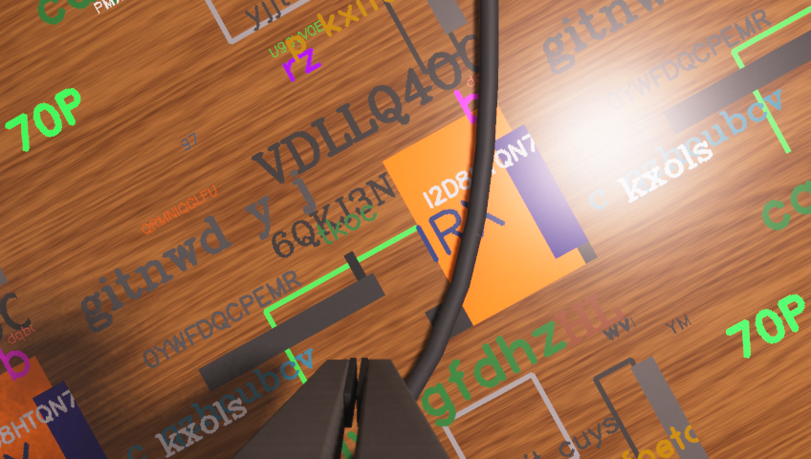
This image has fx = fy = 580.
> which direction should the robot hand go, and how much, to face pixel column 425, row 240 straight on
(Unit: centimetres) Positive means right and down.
[1.7, -0.4]
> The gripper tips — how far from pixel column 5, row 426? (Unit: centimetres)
16.1
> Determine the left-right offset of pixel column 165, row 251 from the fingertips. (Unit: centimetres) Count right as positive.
-7.5
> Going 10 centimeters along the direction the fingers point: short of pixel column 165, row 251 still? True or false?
False.
